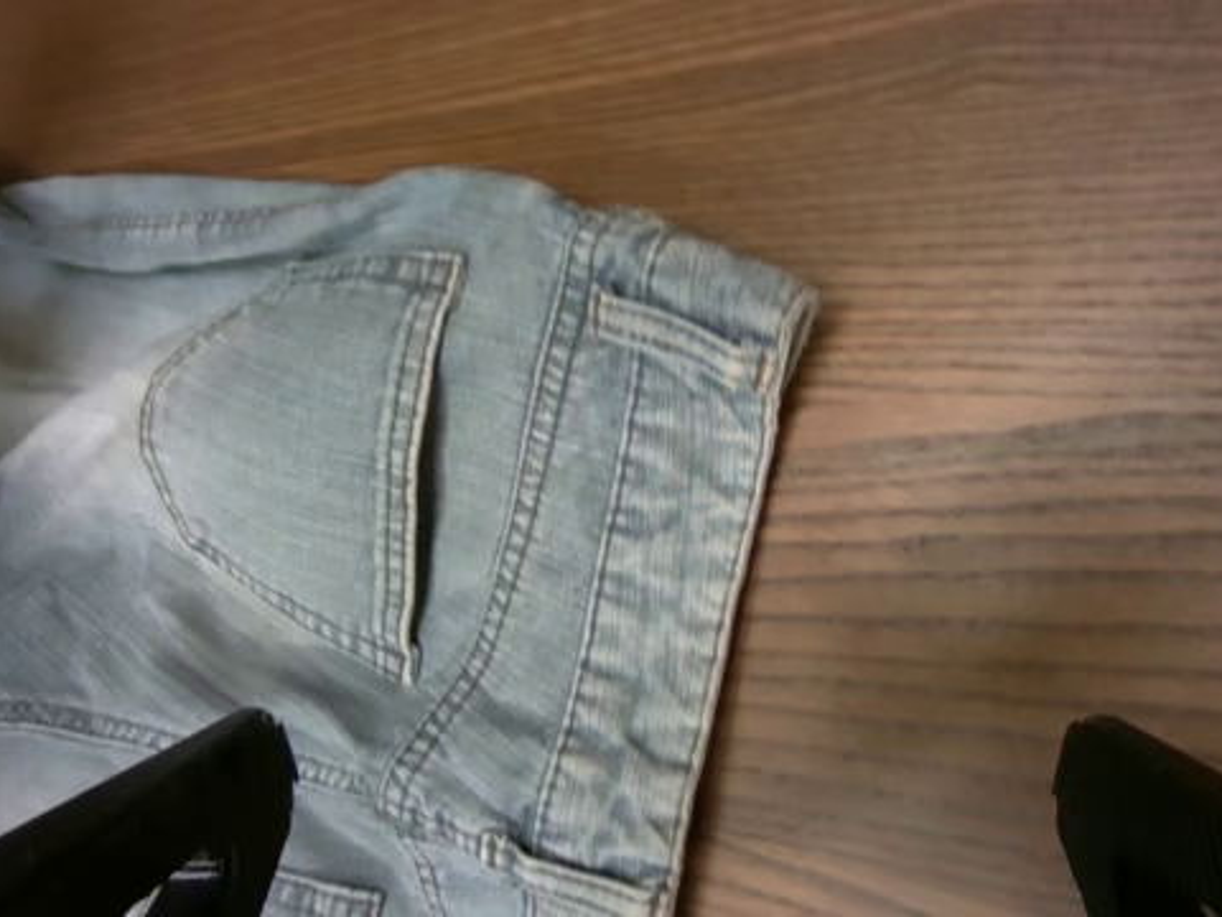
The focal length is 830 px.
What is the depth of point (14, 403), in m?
0.369
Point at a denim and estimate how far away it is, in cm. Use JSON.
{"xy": [319, 441], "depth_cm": 28.8}
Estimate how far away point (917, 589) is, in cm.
20.8
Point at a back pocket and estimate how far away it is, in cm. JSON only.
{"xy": [286, 398], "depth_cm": 29.7}
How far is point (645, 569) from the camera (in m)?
0.235
